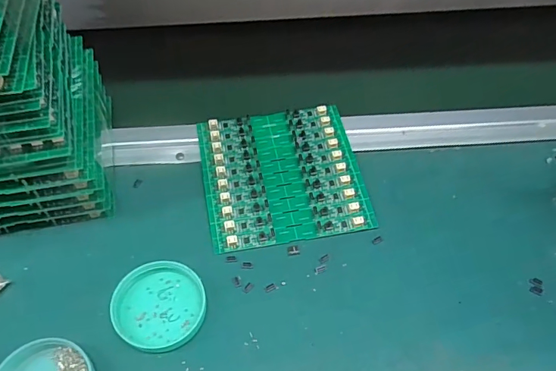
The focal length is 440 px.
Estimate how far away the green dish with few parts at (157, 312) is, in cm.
31.9
